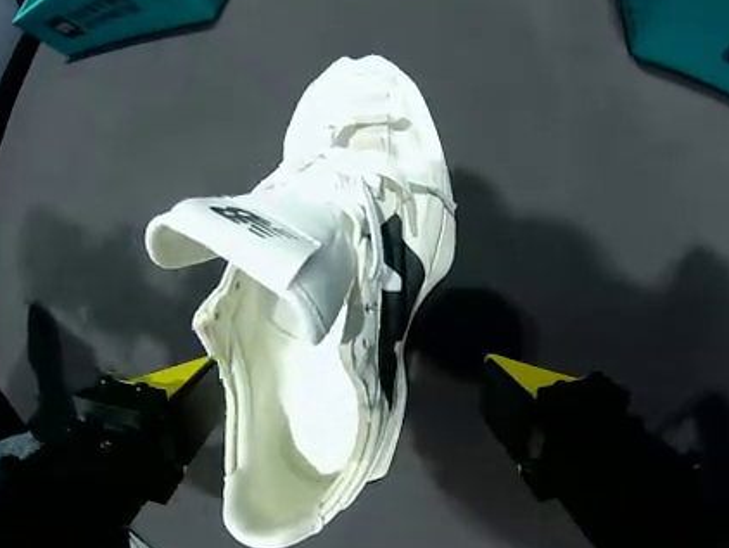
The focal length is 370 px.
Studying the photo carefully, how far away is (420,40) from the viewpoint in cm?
24.7

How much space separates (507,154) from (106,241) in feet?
1.270

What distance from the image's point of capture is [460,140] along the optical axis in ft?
0.779

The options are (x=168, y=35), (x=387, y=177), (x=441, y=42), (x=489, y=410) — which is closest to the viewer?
(x=489, y=410)

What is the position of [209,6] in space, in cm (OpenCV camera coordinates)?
(-16.2, -27.6, 28.1)

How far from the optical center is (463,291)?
23.4 centimetres

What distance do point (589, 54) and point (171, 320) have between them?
419 millimetres

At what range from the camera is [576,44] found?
0.215 meters

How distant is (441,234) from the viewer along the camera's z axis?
0.206 m

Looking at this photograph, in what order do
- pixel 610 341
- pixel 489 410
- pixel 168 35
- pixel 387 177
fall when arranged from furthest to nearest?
pixel 168 35
pixel 610 341
pixel 387 177
pixel 489 410

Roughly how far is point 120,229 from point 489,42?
386 millimetres

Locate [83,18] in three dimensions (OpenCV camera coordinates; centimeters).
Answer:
(-35.6, -31.0, 27.1)

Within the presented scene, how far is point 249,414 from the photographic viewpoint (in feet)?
0.527

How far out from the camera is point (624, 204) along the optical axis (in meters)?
0.207

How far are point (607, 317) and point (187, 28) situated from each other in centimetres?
48.9

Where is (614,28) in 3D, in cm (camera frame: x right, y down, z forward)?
(21.9, -20.0, 20.5)

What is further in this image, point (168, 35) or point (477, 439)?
point (168, 35)

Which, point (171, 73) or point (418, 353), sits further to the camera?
point (171, 73)

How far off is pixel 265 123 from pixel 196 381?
241 millimetres

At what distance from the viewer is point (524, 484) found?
8.43 inches

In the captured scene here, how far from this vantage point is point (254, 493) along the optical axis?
0.145m

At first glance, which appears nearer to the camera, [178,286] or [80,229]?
[178,286]

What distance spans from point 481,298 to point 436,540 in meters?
0.193
